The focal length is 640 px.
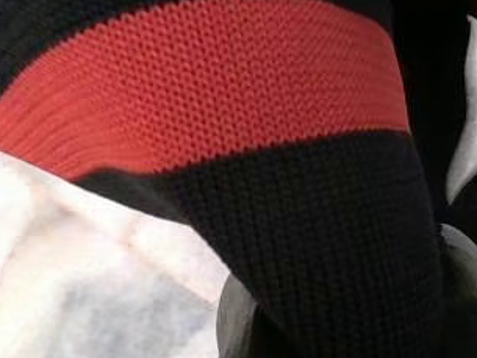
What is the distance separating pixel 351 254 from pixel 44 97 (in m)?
0.034

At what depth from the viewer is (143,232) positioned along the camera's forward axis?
2.425ft

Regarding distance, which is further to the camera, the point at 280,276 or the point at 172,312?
the point at 172,312

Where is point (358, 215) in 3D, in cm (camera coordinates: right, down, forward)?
(1.1, 0.3, 5.7)

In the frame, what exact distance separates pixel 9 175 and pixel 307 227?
803 millimetres

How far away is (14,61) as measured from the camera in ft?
0.218

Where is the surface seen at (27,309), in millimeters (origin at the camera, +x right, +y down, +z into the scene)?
(-247, 155, 768)

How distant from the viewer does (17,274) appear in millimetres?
780

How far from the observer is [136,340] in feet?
2.354

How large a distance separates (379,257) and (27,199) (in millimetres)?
784

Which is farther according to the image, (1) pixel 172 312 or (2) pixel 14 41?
(1) pixel 172 312

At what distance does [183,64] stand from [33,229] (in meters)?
0.768

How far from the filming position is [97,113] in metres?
0.063

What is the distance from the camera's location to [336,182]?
0.188 ft

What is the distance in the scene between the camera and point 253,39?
0.190 ft

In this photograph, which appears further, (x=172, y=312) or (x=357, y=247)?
(x=172, y=312)

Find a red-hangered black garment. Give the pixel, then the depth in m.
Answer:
(194, 78), 0.058 m

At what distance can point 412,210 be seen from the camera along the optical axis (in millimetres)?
60
